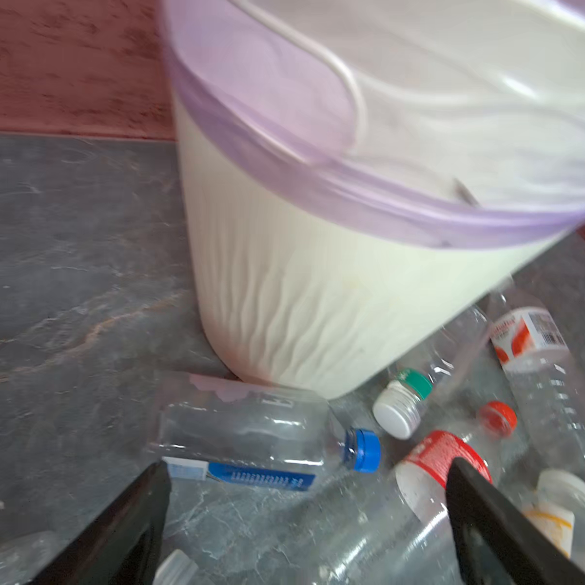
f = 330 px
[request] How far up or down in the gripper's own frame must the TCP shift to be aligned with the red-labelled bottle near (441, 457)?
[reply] The gripper's vertical error to the red-labelled bottle near (441, 457), expressed in its own frame, is 144 mm down.
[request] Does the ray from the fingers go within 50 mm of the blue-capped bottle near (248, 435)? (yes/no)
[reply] no
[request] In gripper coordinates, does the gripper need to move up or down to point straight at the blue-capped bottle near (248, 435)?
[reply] For pointing at the blue-capped bottle near (248, 435), the required vertical shift in the gripper's own frame is down.
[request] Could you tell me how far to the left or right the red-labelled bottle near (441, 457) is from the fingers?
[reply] For the red-labelled bottle near (441, 457): 111 mm to the right.
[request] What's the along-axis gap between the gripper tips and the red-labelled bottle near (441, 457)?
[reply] Looks like 119 mm.
